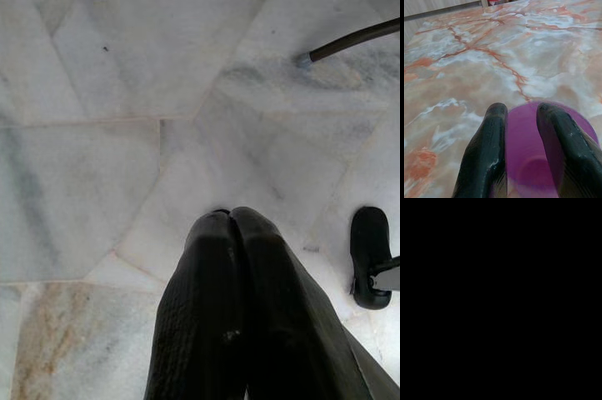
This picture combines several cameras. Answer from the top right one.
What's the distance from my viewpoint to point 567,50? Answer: Roughly 13.7in
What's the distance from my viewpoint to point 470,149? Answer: Roughly 2.5in
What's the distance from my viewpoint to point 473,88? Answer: Roughly 12.3in
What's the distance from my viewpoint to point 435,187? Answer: Roughly 7.7in
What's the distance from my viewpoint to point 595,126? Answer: Roughly 8.4in
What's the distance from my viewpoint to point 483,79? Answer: Roughly 12.8in
